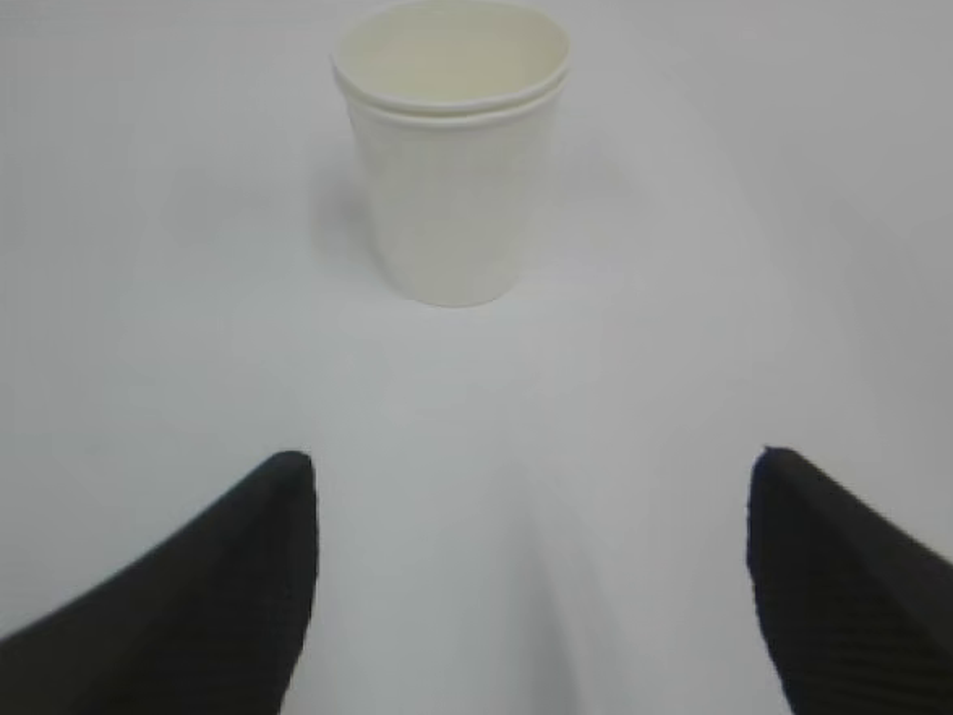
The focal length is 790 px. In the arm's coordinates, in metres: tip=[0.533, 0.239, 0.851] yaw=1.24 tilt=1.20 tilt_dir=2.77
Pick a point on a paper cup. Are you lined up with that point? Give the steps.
Paper cup: pixel (456, 149)
Where the gripper would land, going straight down: below the image
Gap right in the image ≈ -0.019 m
Gap up in the image ≈ 0.128 m
Image right, in the arm's axes = (cos(yaw), sin(yaw)) = (cos(1.24), sin(1.24)) = (0.325, 0.946)
Image up, in the arm's axes = (-sin(yaw), cos(yaw)) = (-0.946, 0.325)
Move = gap right * image right + gap up * image up = -0.019 * (0.325, 0.946) + 0.128 * (-0.946, 0.325) = (-0.127, 0.024) m
Target = tip + move = (0.533, 0.239) + (-0.127, 0.024) = (0.406, 0.263) m
Distance to move = sqrt((-0.127)^2 + 0.024^2) = 0.129 m
Lined up (within 0.02 m)? 0.129 >= 0.02, so no
